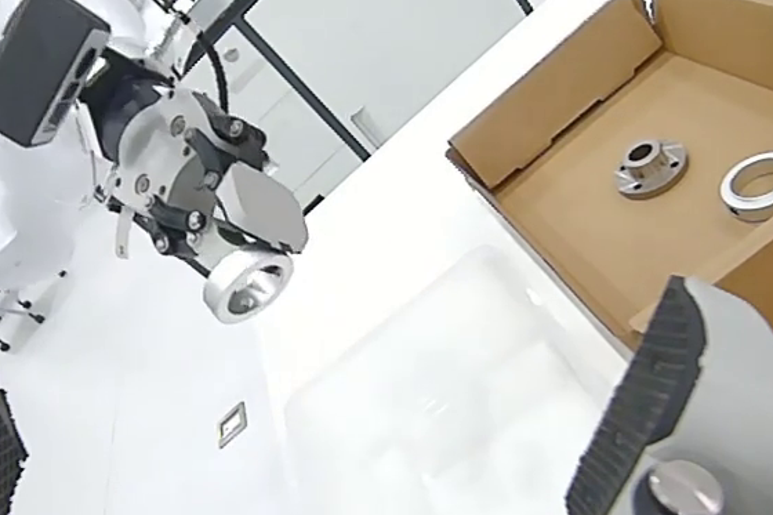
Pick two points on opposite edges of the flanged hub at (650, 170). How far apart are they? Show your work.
True span ≈ 5.1 cm
Edge pixels: (616, 170), (685, 170)
Apparent span = 685 - 616 = 69 px
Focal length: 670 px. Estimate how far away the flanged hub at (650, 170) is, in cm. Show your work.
Depth = focal length * true span / apparent span = 670 * 5.1 / 69 = 49.5 cm
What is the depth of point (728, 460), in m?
0.08
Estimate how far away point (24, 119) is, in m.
0.29
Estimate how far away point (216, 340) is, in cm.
251.1
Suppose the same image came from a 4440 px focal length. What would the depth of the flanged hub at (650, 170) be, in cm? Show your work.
Depth = focal length * true span / apparent span = 4440 * 5.1 / 69 = 328.2 cm
